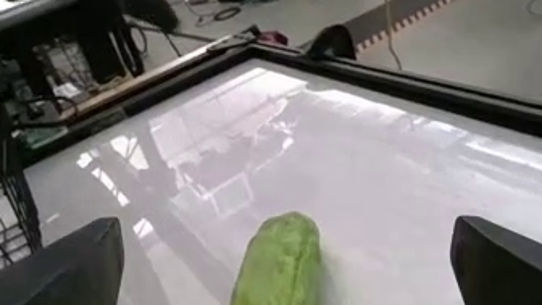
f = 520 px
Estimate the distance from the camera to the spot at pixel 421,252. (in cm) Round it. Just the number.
33
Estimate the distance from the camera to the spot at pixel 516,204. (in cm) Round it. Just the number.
34
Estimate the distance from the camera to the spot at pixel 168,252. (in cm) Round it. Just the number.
41
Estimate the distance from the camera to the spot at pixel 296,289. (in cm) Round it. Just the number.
27
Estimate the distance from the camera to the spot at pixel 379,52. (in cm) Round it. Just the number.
319
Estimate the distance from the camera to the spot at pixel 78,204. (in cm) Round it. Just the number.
53
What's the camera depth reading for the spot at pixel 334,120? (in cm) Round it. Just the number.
53
